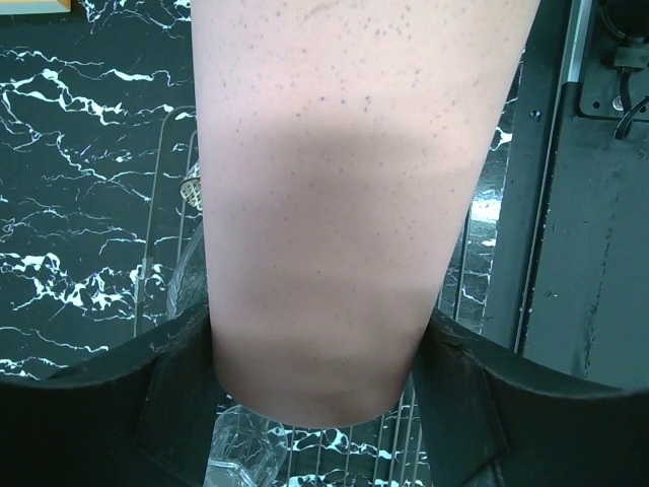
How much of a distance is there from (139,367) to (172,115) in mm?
422

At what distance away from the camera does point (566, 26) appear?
15.01 inches

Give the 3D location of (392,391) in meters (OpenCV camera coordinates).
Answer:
(0.018, 0.039, 0.107)

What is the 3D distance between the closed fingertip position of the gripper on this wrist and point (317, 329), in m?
0.060

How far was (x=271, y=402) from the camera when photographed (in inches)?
3.88

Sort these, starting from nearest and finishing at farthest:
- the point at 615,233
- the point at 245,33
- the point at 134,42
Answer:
the point at 245,33 → the point at 615,233 → the point at 134,42

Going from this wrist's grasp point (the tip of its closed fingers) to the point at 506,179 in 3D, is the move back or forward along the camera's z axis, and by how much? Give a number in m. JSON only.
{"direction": "forward", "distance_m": 0.247}

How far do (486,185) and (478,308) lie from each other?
0.126 metres

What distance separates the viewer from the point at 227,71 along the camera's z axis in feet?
0.251

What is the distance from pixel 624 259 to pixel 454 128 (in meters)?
0.403

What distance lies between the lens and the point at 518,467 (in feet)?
0.218

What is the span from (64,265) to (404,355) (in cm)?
49.2

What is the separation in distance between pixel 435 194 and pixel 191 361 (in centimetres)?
7.0

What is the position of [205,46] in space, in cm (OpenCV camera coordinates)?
(-2.4, -4.0, 7.9)

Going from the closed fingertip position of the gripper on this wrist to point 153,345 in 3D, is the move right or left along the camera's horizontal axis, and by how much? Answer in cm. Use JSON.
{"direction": "left", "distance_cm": 3.7}

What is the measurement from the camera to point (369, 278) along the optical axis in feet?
0.280

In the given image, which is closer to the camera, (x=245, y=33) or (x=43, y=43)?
(x=245, y=33)

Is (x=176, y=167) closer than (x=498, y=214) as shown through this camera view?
No

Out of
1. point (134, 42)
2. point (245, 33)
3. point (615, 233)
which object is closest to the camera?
point (245, 33)

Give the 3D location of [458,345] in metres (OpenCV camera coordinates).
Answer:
(0.031, 0.023, 0.093)

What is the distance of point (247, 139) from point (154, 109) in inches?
16.64

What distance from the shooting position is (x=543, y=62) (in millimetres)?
383

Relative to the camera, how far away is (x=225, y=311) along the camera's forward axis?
9.8cm

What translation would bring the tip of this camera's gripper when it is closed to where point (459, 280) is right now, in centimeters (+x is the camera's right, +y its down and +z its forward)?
(13.8, 1.5, 25.2)

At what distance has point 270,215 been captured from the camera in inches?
3.21

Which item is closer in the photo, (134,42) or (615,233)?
(615,233)

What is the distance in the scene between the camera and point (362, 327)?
9.0cm
